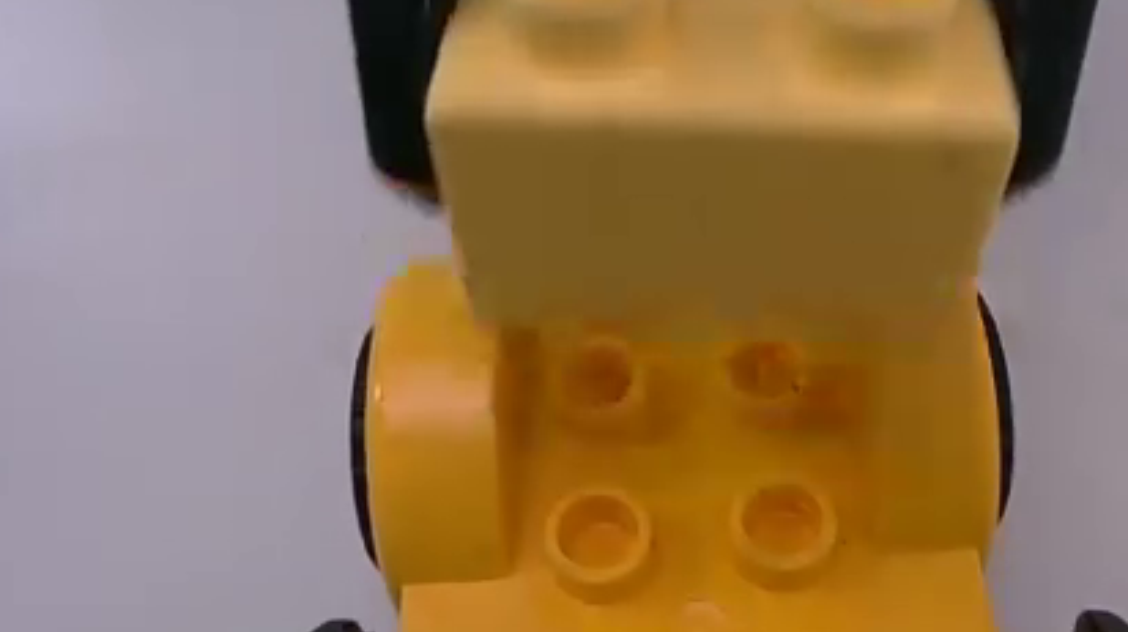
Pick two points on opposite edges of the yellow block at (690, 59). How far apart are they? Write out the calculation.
Real size: about 3.3 cm
Edges: (443, 53), (1007, 67)
Apparent size = sqrt((1007 - 443)^2 + (67 - 53)^2) = 564 px
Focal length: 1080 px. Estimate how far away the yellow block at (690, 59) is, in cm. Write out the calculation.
Depth = focal length * real size / apparent size = 1080 * 3.3 / 564 = 6.3 cm
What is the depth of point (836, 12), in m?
0.060
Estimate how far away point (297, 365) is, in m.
0.132
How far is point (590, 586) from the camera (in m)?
0.088
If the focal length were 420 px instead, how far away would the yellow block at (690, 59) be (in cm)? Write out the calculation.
Depth = focal length * real size / apparent size = 420 * 3.3 / 564 = 2.5 cm
